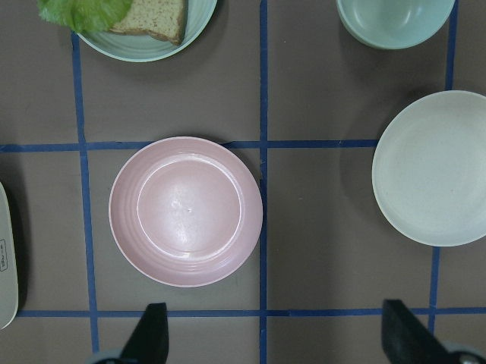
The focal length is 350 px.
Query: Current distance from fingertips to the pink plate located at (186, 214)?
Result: 13.4 in
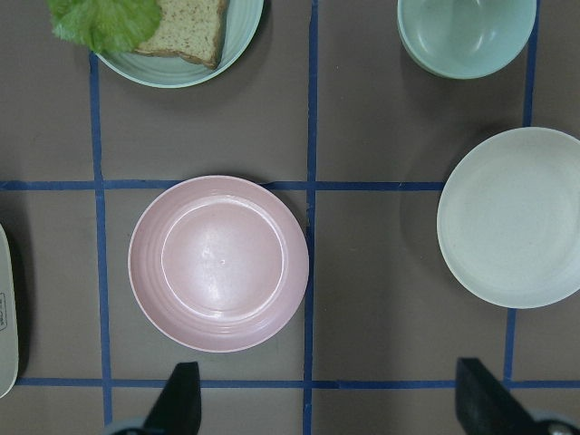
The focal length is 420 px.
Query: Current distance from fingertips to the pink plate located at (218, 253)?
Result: 13.7 in
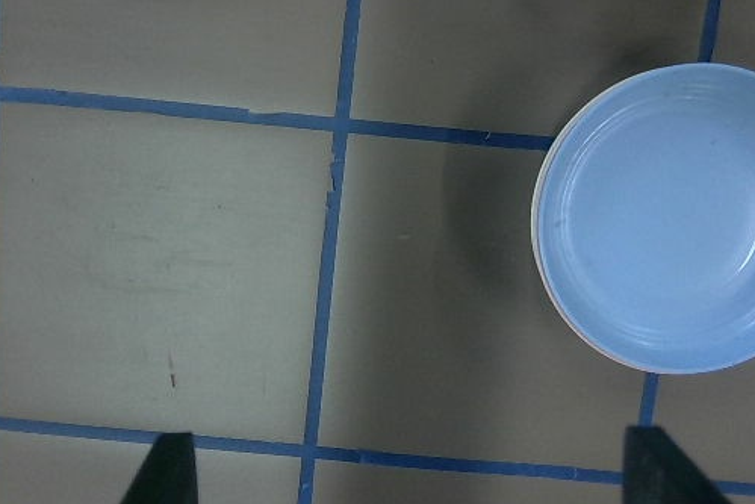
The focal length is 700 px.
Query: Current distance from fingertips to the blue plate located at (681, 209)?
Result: 15.7 in
